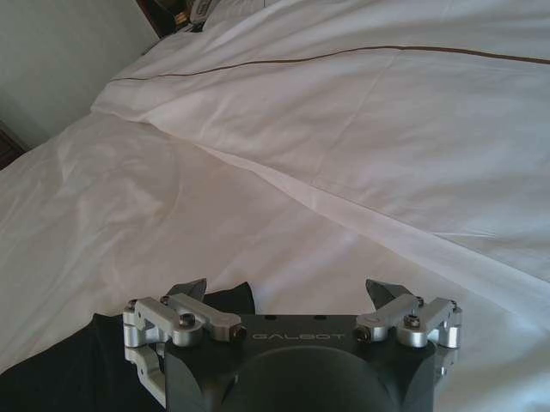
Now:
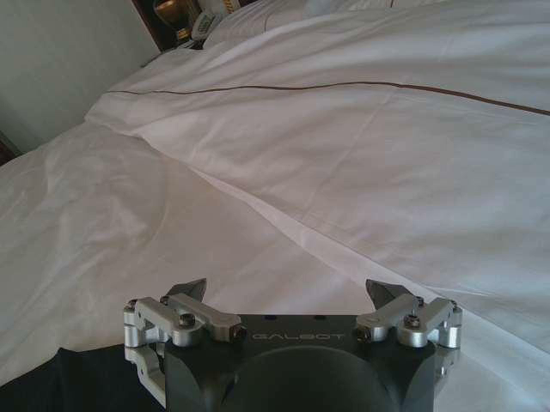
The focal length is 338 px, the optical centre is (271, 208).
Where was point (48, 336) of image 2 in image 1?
[79, 308]
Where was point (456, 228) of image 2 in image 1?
[460, 178]
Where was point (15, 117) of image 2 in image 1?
[22, 113]
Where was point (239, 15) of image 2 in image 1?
out of view
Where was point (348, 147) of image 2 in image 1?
[353, 111]
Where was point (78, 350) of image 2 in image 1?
[112, 315]
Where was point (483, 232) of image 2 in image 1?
[486, 179]
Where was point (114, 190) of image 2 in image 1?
[128, 173]
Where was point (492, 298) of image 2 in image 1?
[495, 238]
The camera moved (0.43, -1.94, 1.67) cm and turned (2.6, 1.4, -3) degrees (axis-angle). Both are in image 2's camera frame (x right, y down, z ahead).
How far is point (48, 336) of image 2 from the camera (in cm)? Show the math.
In image 1: (79, 308)
Lens distortion: small
Without the rotation = (79, 308) rotated by (-2.6, -1.4, 3) degrees = (60, 316)
Disparity in y = 316 - 336 = -20 px
Pixels from centre = 316 - 208 = 108 px
Depth = (focal length * move down - pixels from centre * move ahead) / disparity = (338 * (-1.94) - 108 * 1.67) / (-20) = (-655.72 - 180.36) / (-20) = -836.08 / (-20) = 41.8 cm
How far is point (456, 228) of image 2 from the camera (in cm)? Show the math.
In image 1: (460, 178)
Lens distortion: small
Without the rotation = (460, 178) rotated by (-2.6, -1.4, 3) degrees = (450, 203)
Disparity in y = 203 - 228 = -25 px
Pixels from centre = 203 - 208 = -5 px
Depth = (focal length * move down - pixels from centre * move ahead) / disparity = (338 * (-1.94) - (-5) * 1.67) / (-25) = (-655.72 - (-8.35)) / (-25) = -647.37 / (-25) = 25.9 cm
